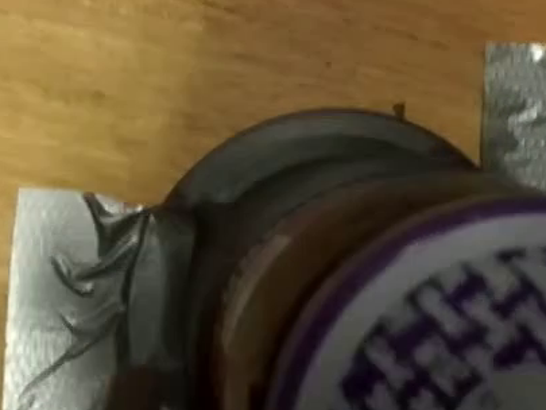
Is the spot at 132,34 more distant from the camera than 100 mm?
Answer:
Yes
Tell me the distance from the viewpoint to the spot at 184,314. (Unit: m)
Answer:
0.246 m
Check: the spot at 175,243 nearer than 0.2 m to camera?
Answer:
No
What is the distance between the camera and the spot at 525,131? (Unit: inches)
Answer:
10.2 in
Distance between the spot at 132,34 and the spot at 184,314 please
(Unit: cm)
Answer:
7.1 cm
